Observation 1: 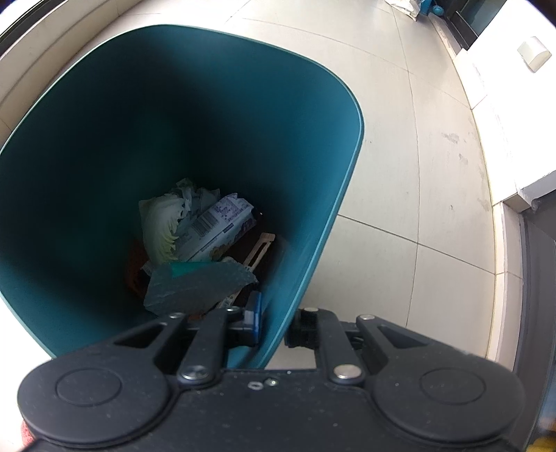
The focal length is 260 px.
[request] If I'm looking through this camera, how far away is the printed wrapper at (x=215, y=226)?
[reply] Roughly 13.3 inches from the viewpoint.
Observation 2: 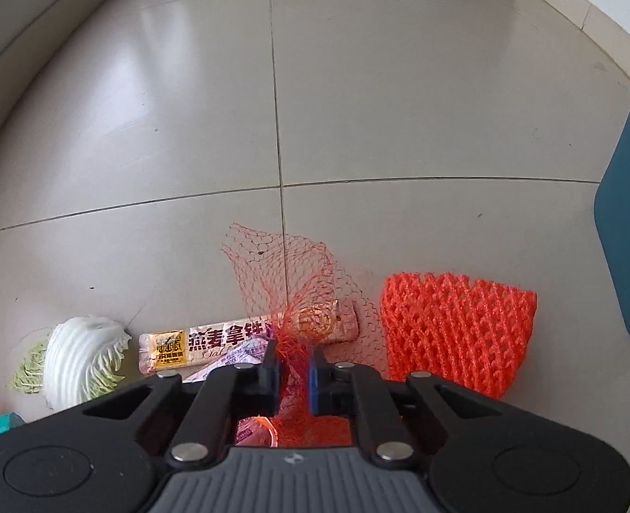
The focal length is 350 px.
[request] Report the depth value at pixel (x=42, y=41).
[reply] About 17.3 inches from the camera.
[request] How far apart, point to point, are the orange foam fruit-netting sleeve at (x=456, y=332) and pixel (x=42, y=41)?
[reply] Close to 32.5 inches.
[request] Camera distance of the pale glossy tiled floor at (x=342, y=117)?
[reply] I'd say 13.0 inches.
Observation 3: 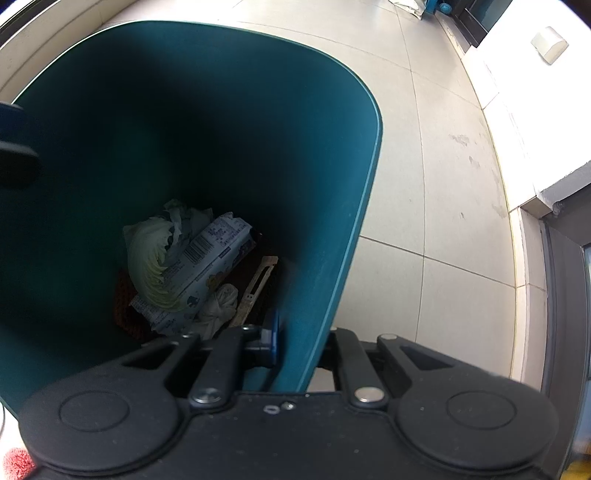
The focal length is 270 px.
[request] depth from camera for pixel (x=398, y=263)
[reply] 15.8 inches or so.
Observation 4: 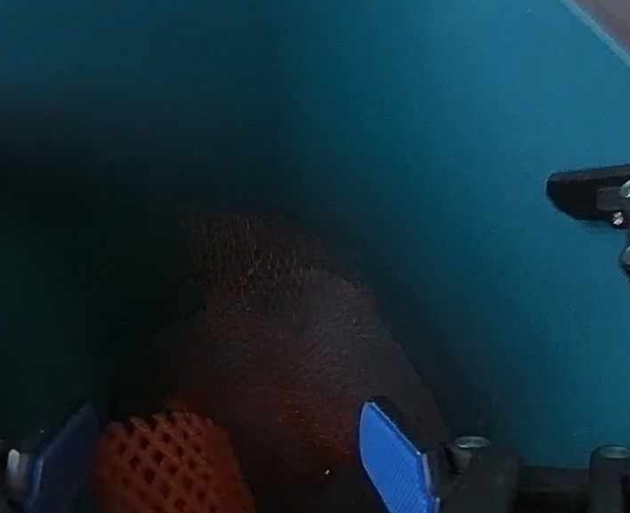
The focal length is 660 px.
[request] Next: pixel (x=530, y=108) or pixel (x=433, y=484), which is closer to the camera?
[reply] Closer: pixel (x=433, y=484)
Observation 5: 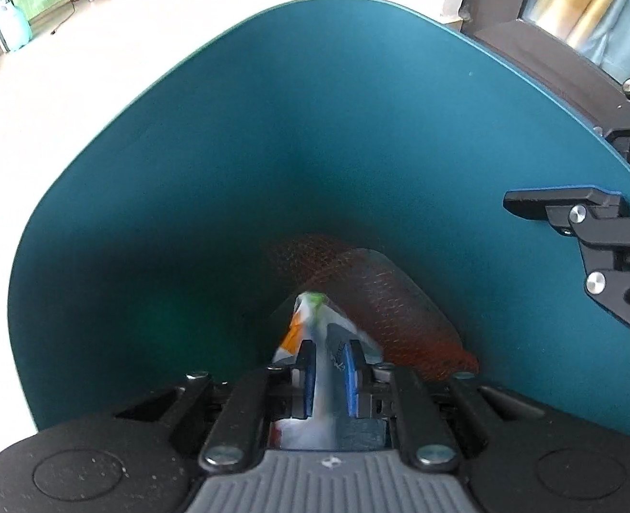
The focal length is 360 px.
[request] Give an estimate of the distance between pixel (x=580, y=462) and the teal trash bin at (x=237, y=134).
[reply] My estimate is 7.6 inches.
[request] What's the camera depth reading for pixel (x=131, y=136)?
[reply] It's about 5.4 inches away.
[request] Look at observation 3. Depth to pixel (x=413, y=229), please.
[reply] Maybe 16.7 inches.
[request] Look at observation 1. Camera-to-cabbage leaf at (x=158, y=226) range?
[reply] The depth is 10.5 inches.
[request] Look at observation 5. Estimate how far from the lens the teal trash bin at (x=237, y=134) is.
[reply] Somewhere near 7.1 inches.
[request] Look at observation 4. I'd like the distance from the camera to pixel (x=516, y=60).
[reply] Somewhere near 8.2 inches.
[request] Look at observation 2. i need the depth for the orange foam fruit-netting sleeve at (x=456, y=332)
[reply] 7.1 inches.
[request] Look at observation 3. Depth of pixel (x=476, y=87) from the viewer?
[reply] It's roughly 25.7 inches from the lens.
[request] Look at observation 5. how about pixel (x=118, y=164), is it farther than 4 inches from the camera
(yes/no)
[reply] Yes
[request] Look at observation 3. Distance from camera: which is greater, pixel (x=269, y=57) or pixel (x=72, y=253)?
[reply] Pixel (x=72, y=253) is the farther one.
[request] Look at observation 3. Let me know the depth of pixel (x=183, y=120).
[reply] 7.6 inches.
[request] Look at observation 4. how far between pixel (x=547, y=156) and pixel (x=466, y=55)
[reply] Close to 1.8 inches.
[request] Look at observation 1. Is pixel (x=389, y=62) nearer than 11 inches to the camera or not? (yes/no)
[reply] No
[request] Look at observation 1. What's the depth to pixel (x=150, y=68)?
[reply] It's about 7.1 inches away.
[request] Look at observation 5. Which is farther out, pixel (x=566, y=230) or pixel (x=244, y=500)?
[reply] Pixel (x=566, y=230) lies farther out.
